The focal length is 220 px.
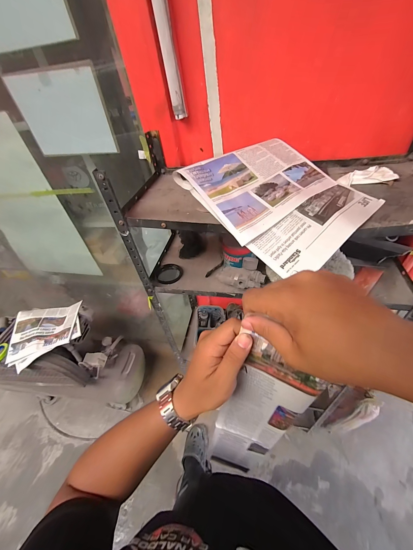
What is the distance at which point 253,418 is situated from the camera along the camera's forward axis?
337 mm

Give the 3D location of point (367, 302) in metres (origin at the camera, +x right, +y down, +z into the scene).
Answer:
(0.120, 0.020, 0.164)

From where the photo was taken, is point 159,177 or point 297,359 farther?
point 159,177

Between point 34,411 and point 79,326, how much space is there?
102.3cm

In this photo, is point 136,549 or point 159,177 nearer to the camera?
point 136,549

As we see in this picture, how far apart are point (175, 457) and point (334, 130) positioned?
167.2 cm

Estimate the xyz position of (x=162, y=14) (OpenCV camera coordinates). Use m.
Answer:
(-0.091, -0.541, 0.455)

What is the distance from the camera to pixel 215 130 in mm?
608

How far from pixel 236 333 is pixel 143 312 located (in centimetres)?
129.0

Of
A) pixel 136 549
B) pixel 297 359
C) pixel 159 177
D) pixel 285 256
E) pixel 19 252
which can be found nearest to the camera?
pixel 297 359

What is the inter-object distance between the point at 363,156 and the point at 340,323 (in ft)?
2.025

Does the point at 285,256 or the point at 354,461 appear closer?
the point at 285,256

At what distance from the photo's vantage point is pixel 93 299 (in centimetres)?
146.9

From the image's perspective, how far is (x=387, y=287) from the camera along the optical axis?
559mm

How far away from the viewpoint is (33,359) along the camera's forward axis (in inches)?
39.17

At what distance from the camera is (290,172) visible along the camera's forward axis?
498mm

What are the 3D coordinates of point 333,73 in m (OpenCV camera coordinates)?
(0.290, -0.460, 0.499)

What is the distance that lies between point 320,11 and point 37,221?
1.473 meters

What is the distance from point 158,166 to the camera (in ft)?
2.251

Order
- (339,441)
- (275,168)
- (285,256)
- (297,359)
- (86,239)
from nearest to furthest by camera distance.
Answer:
(297,359) < (285,256) < (275,168) < (86,239) < (339,441)

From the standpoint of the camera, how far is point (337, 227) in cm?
41.0

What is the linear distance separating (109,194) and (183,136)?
328mm

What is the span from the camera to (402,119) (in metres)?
0.506
